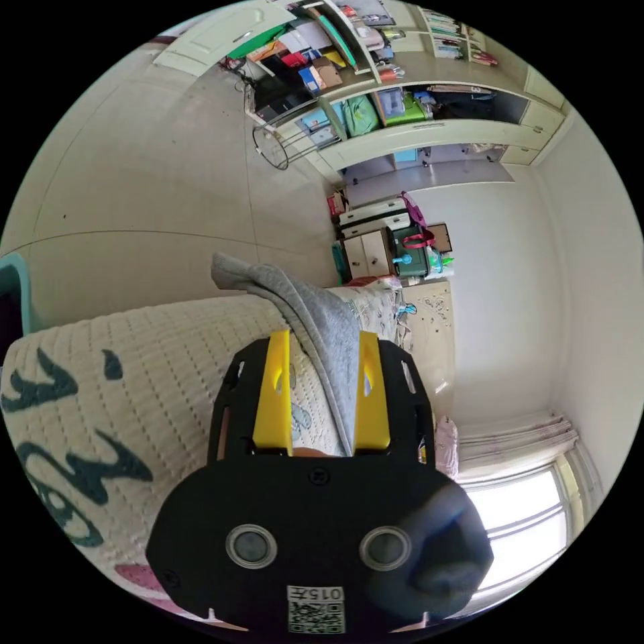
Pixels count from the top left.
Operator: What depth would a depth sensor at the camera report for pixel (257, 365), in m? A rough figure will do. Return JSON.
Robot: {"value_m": 0.1}
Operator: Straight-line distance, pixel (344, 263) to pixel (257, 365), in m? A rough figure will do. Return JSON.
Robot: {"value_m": 1.7}
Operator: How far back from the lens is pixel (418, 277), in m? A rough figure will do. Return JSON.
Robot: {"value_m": 1.7}
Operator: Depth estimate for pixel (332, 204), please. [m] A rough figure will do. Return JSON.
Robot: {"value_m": 1.6}
